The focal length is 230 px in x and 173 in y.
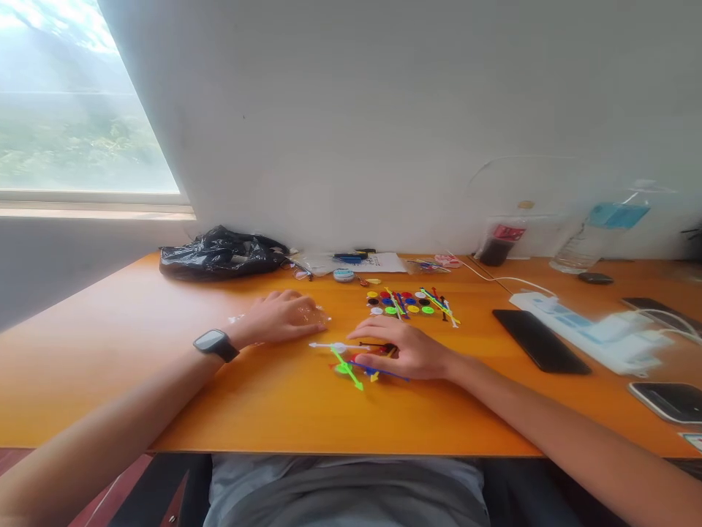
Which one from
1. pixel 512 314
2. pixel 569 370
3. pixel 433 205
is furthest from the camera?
pixel 433 205

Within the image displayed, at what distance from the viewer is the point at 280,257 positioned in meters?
0.633

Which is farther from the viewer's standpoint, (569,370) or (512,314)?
(512,314)

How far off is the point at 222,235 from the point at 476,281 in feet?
2.334

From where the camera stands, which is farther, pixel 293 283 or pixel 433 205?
pixel 433 205

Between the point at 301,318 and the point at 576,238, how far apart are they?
2.641 feet

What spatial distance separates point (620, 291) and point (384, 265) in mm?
572

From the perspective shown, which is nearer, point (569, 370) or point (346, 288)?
point (569, 370)

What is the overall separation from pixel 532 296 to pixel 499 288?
0.233 feet

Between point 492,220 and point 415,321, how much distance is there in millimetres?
479

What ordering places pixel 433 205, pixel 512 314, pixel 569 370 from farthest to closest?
pixel 433 205
pixel 512 314
pixel 569 370

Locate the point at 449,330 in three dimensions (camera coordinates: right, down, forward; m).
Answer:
(0.183, 0.167, 0.445)

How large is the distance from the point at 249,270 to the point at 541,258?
881 mm

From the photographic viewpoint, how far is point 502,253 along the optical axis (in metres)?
0.687

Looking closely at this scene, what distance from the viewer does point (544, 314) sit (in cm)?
48.0

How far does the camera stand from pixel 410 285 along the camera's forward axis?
0.586m

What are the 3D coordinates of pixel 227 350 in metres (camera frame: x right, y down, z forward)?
(-0.174, 0.163, 0.319)

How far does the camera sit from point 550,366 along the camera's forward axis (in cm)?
38.1

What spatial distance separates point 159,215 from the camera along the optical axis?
0.724m

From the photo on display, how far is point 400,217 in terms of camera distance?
0.680m

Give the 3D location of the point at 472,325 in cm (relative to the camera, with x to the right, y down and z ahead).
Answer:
(23.4, 15.9, 46.3)

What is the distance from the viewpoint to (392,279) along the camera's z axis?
0.604 metres

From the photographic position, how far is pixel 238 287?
547 mm
